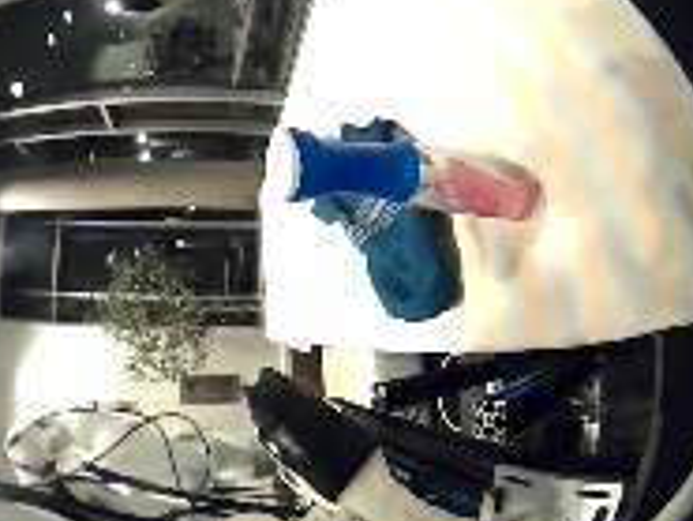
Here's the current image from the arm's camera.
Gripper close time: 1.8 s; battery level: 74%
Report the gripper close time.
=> The gripper close time is 1.8 s.
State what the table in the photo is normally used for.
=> Setting things on
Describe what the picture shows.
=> A blue and pink object and a crumpled teal item rest on a pale table, with a plant, cables and dark windows in the background.
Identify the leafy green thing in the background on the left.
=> It is a plant.
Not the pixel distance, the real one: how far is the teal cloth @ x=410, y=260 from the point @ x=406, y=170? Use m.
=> I'd say 0.177 m.
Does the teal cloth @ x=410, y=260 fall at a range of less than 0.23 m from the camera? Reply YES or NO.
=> NO.
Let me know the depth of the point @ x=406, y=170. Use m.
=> It's 0.215 m away.
